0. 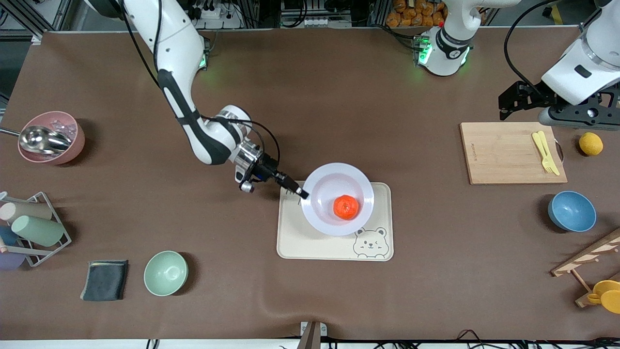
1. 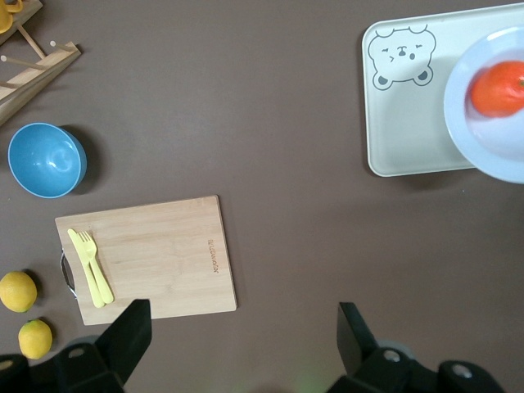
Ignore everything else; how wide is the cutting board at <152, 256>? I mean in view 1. 32.9 cm
